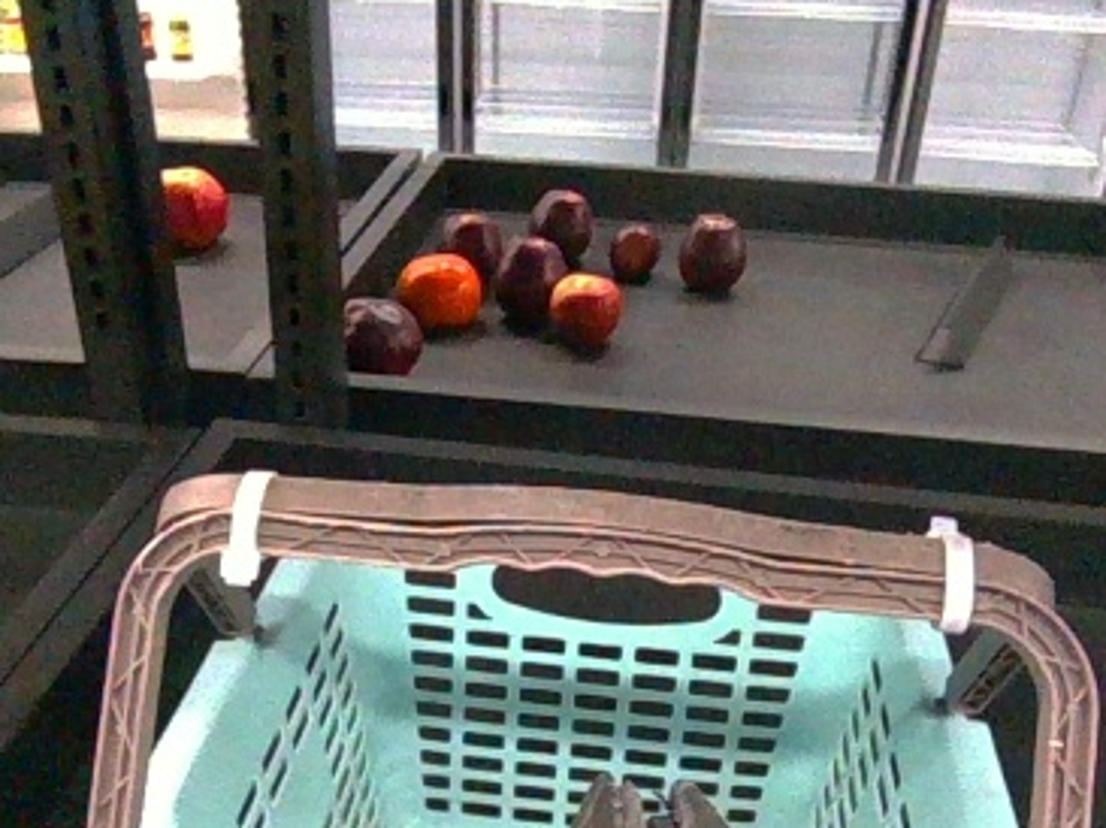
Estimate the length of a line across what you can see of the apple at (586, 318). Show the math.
Real span ≈ 7.9 cm
Edge pixels: (586, 273), (586, 352)
Span in pixels = 352 - 273 = 79 px
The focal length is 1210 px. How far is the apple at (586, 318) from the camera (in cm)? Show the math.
Distance from the camera = focal length * real span / span in pixels = 1210 * 7.9 / 79 = 121.0 cm
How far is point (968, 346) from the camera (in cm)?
125.1
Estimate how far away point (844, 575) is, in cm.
34.3
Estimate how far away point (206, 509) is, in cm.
36.0
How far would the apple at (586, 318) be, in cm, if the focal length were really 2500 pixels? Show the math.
Distance from the camera = focal length * real span / span in pixels = 2500 * 7.9 / 79 = 250.0 cm
